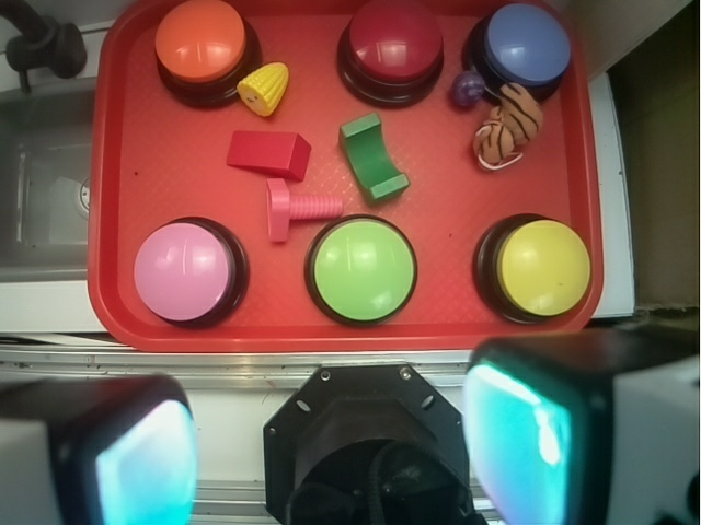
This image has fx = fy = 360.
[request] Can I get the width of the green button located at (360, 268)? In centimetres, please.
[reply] 8.2 centimetres.
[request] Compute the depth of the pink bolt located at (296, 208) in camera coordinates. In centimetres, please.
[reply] 26.9 centimetres.
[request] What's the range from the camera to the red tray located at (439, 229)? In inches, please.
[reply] 11.5 inches.
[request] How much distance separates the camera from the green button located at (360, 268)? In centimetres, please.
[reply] 25.8 centimetres.
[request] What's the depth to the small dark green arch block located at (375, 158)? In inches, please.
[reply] 11.1 inches.
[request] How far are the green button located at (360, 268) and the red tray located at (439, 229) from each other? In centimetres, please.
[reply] 8.1 centimetres.
